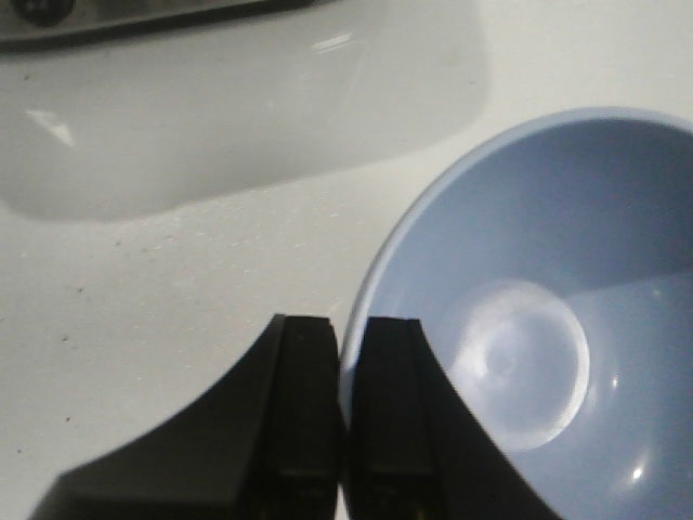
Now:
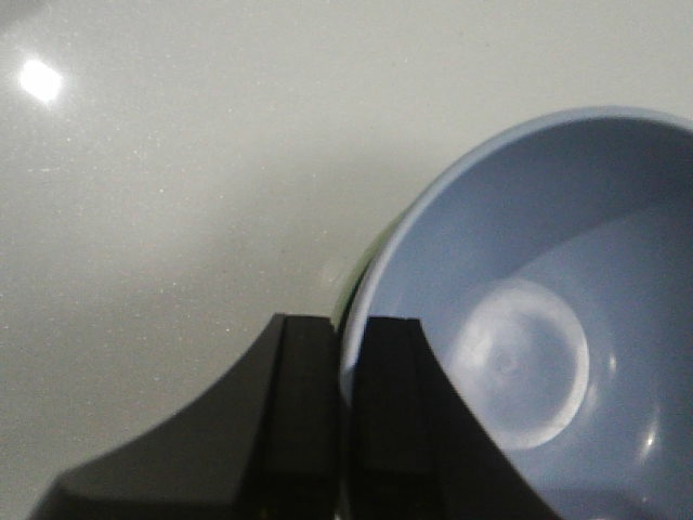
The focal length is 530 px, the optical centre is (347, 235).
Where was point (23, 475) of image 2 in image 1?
hidden
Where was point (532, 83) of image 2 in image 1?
out of view
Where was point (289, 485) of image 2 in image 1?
on the gripper
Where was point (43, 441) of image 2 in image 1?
hidden
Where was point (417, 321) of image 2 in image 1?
on the gripper
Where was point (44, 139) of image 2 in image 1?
hidden
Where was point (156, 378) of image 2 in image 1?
hidden
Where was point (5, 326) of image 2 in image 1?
hidden
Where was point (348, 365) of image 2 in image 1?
moved
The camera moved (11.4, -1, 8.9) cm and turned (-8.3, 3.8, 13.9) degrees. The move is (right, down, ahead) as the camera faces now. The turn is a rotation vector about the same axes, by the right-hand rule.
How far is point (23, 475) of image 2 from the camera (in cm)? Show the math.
Match in image 1: hidden, so can't triangulate
Estimated depth ~ 18.0 cm
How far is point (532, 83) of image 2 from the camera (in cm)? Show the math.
Match in image 1: out of view, so can't triangulate
Estimated depth ~ 22.2 cm
